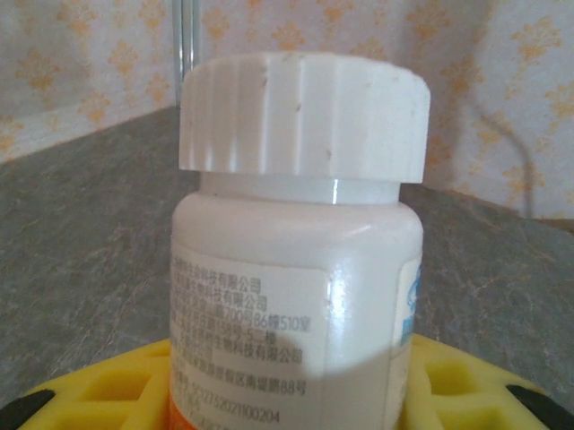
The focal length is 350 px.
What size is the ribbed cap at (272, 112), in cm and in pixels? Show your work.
Physical span ~ 4.2 cm
Endpoints: (181, 107), (427, 121)
Span in pixels = sqrt((427 - 181)**2 + (121 - 107)**2) = 246 px
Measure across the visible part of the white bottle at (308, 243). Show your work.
Physical span ~ 4.1 cm
Endpoints: (172, 237), (421, 249)
Span in pixels = sqrt((421 - 172)**2 + (249 - 237)**2) = 249 px
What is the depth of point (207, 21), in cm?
63.6
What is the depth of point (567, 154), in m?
0.507
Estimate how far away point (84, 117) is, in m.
0.536
